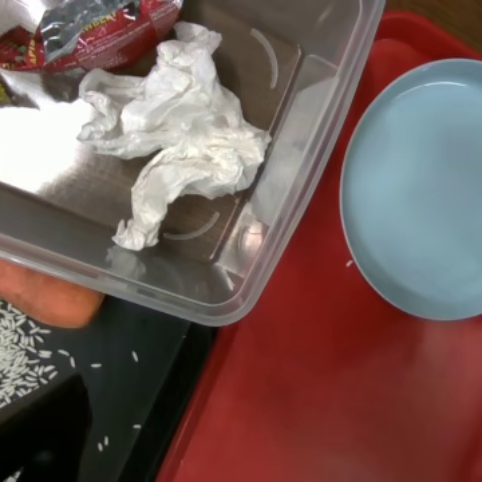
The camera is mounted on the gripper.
distance camera to the plate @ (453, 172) (inches)	12.9
the plate sideways distance from gripper (inches; use signs: + is right)	4.5
